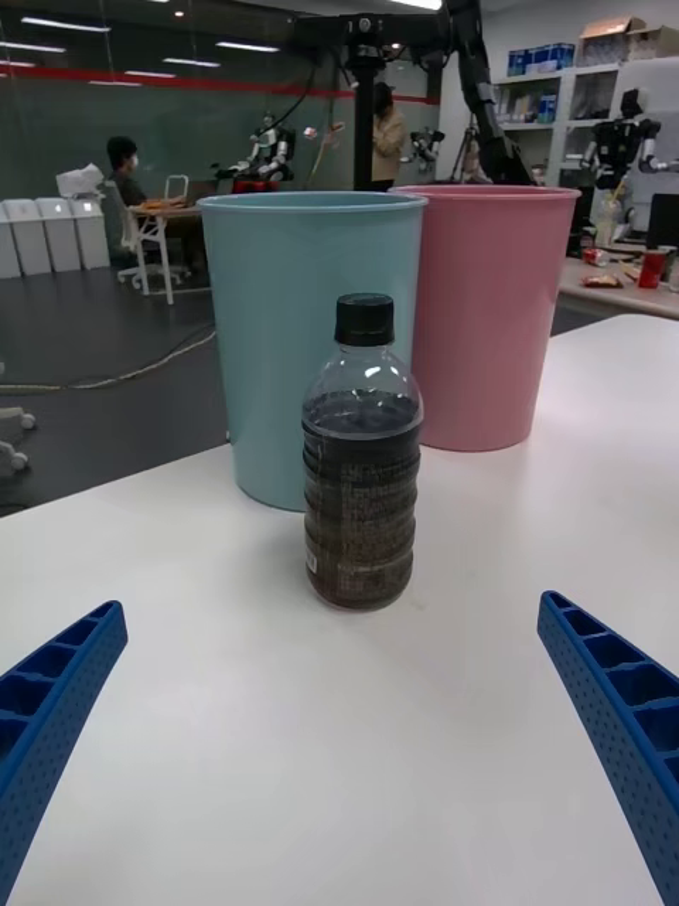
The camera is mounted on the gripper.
Question: Estimate the actual length of the bottle.
A) 86cm
B) 51cm
C) 19cm
D) 31cm
Answer: C)

Question: Determine whether the bottle is narrower than 10cm.
A) Yes
B) No
Answer: A)

Question: Quick one: depth of the bottle?
A) 114cm
B) 29cm
C) 57cm
Answer: B)

